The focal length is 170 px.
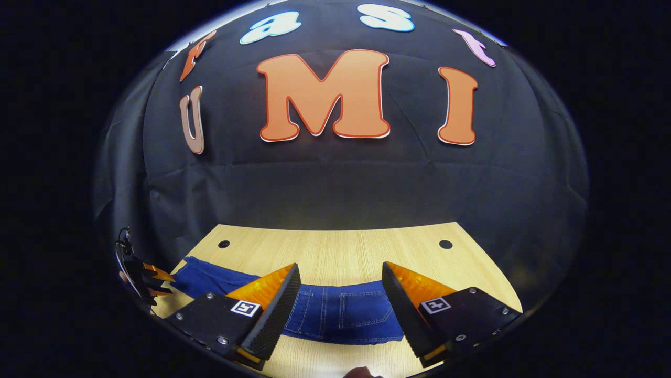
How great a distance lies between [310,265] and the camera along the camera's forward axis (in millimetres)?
457

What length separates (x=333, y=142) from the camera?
1.403 feet

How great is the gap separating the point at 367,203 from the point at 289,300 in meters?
0.47

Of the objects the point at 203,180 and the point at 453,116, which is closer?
the point at 453,116

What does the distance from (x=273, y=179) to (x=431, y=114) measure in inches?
20.66

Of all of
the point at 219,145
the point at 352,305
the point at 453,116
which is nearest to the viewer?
the point at 352,305

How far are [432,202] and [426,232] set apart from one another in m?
0.15

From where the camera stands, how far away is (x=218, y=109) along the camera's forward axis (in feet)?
1.19

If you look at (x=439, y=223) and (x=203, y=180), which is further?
(x=439, y=223)

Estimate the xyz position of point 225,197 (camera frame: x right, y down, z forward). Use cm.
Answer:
(-43.8, 1.8, 54.9)

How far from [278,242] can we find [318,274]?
0.22 m

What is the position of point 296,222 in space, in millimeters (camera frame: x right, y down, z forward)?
(-152, 125, 607)

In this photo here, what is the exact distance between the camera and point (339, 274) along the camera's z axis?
1.394 feet

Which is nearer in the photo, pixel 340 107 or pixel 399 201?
pixel 340 107

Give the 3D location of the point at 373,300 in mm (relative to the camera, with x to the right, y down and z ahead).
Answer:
(81, 265, 289)

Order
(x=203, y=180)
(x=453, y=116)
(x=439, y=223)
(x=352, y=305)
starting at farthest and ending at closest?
(x=439, y=223) → (x=203, y=180) → (x=453, y=116) → (x=352, y=305)

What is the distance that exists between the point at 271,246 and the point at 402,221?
49.6cm

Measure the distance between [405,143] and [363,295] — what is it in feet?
1.49

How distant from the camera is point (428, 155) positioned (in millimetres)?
436

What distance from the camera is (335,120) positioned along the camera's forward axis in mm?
392

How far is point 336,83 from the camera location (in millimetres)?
333

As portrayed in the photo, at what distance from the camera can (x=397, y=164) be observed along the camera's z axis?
1.506 feet

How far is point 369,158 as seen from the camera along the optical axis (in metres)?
0.45
